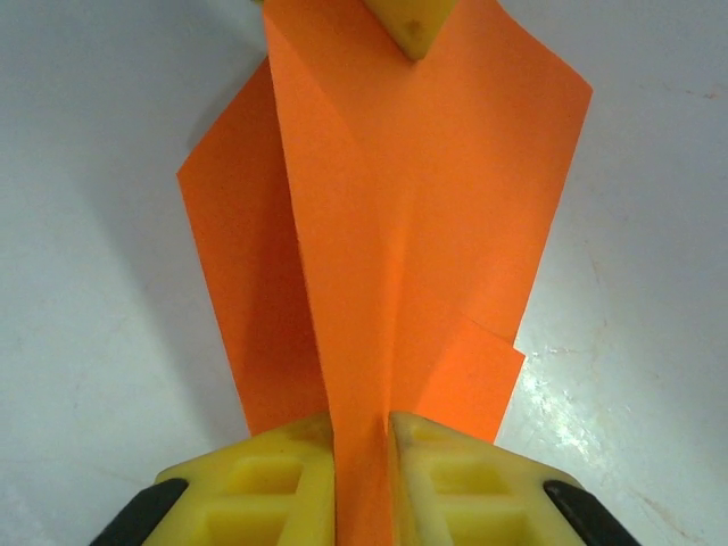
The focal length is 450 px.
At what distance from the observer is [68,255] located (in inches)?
4.08

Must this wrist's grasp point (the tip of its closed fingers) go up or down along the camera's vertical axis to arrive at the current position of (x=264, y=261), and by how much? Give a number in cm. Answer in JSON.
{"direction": "up", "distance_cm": 3.7}

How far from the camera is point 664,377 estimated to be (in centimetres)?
12.7

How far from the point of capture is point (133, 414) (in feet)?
0.315

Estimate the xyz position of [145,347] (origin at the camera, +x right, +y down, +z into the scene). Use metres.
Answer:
(-0.049, 0.017, 0.101)

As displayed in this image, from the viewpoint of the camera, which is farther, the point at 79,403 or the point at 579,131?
the point at 579,131

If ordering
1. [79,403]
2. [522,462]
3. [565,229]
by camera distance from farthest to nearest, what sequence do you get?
[565,229] → [79,403] → [522,462]

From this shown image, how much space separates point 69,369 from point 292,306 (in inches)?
1.97

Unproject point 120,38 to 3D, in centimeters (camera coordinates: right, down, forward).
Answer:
(-6.8, -6.6, 12.4)

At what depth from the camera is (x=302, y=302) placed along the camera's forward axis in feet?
0.358

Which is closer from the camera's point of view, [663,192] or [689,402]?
[689,402]

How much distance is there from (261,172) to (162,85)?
0.126ft

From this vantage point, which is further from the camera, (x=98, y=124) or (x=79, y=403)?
(x=98, y=124)

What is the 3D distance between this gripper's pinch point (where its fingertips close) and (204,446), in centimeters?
3.6

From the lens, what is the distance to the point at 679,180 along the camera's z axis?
15.2cm

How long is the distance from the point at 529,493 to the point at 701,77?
0.615 feet

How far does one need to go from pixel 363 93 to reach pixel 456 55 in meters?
0.037

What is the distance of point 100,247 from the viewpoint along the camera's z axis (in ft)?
0.347

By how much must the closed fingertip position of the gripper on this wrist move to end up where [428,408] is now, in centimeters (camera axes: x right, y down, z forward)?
(1.5, -0.1, 1.3)

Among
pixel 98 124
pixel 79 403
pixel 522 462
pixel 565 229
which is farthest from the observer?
pixel 565 229

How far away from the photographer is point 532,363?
11.9cm

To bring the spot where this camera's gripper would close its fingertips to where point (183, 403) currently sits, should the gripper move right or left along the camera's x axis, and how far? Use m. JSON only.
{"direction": "left", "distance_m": 0.041}

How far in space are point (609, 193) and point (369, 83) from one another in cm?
8.4

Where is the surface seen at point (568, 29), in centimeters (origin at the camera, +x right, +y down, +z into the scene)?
(7.7, -9.1, 16.4)

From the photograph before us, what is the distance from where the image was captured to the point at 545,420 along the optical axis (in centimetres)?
11.5

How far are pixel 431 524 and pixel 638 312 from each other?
0.108 m

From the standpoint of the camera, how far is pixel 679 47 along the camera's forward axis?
0.175 meters
